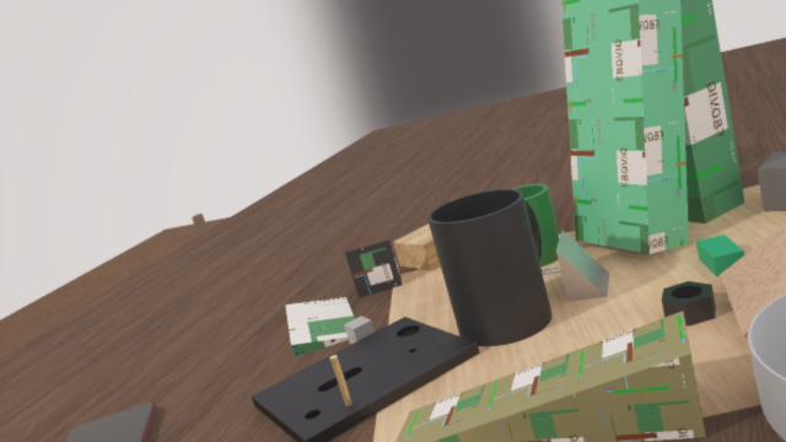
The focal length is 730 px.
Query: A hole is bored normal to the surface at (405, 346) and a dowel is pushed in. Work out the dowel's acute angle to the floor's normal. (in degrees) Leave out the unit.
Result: 1
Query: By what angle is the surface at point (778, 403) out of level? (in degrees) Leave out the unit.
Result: 89
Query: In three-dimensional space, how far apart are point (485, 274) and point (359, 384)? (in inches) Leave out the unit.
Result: 4.8
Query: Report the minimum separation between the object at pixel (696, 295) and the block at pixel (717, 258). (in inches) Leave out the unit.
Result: 1.7
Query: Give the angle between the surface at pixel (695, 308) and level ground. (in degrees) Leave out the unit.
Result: 89
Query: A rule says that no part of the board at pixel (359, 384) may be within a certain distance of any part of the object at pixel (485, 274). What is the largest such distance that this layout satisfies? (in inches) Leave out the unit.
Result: 0.2
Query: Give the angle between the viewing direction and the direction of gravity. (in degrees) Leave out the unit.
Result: 76
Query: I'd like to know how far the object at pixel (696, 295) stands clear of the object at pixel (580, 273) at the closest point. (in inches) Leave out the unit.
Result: 2.2
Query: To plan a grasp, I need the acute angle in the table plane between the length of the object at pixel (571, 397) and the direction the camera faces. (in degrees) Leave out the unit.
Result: 68
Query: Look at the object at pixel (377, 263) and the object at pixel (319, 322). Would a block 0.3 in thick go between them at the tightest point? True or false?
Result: true
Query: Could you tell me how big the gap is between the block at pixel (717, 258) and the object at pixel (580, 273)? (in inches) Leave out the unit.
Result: 2.8
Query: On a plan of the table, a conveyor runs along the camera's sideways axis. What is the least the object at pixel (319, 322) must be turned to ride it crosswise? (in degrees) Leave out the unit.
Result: 7
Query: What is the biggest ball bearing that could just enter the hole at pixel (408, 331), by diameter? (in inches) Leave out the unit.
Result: 0.8
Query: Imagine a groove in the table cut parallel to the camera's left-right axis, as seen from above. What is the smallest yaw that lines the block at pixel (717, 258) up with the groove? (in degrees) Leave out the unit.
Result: 85
